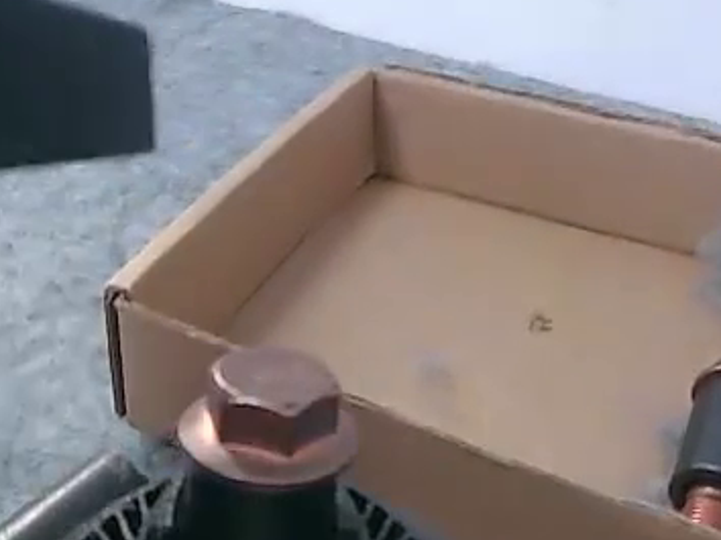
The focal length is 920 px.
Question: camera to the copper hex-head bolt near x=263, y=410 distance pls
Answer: 10.0 cm

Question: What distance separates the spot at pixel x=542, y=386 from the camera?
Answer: 26.1 cm

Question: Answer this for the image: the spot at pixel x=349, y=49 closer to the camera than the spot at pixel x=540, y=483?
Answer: Nope

